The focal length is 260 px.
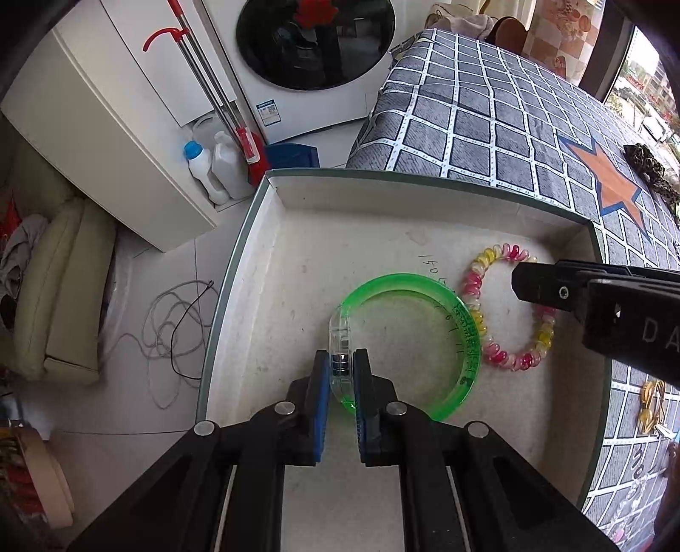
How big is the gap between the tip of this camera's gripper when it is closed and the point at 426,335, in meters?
0.046

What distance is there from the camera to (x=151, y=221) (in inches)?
27.82

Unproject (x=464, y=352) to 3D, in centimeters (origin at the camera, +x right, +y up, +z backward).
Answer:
(6.4, -3.3, -12.5)

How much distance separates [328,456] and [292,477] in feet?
0.085

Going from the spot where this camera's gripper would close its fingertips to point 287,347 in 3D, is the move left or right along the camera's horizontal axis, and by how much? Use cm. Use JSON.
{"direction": "left", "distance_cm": 3.0}

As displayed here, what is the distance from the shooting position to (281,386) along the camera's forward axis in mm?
134

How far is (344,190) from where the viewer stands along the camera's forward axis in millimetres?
146

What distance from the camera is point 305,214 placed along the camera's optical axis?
165mm

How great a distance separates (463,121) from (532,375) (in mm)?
217

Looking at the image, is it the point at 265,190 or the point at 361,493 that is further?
the point at 265,190

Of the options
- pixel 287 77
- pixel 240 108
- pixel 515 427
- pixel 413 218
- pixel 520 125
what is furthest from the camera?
pixel 240 108

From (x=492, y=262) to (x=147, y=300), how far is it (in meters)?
1.105

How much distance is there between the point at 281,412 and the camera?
0.240ft

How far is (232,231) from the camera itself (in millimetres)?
867

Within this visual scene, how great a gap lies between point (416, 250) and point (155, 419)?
40.30 inches

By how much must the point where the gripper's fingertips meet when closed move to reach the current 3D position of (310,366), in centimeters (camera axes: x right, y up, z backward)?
(-1.7, -0.6, -0.5)

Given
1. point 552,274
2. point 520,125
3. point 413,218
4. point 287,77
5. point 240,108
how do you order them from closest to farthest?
point 552,274 → point 413,218 → point 520,125 → point 287,77 → point 240,108

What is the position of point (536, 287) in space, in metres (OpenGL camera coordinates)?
(0.085, 0.001, -0.092)

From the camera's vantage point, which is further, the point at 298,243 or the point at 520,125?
the point at 520,125

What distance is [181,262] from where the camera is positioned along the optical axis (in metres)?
0.856

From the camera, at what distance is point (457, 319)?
0.129 meters

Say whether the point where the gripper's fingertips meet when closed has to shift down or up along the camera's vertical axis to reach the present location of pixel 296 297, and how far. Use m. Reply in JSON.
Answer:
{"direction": "up", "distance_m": 0.030}

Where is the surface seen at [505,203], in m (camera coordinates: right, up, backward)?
(0.095, 0.050, -0.126)

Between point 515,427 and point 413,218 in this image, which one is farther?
point 413,218

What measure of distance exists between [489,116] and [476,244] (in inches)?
6.28

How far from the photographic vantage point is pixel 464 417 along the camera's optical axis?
0.115m

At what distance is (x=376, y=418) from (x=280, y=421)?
0.029 meters
